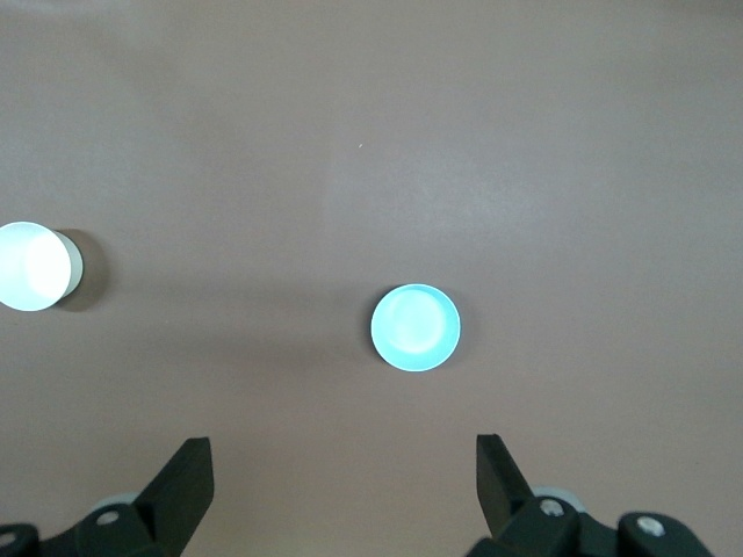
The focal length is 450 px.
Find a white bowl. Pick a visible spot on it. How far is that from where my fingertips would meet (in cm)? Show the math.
Where the fingertips would meet: at (344, 443), depth ≈ 16.4 cm
White bowl: at (34, 267), depth ≈ 61.7 cm
Ahead = object depth − fingertip depth = 61.7 − 16.4 = 45.3 cm
Right of the fingertips ≈ -46.1 cm
Down from the fingertips ≈ -7.8 cm
Total distance = √(ahead² + right² + down²) = √(45.3² + (-46.1)² + (-7.8)²) = 65.1 cm
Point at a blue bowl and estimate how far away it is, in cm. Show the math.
Pixel: (417, 326)
Opposite edges: (370, 327), (461, 327)
Span in the image = 461 − 370 = 91 px
Real span ≈ 12.3 cm
Distance from the camera = focal length × real span ÷ span in the image = 450 × 12.3 ÷ 91 = 60.8 cm
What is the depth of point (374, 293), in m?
0.639
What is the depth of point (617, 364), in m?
0.643
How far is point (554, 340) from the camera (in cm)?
64.1
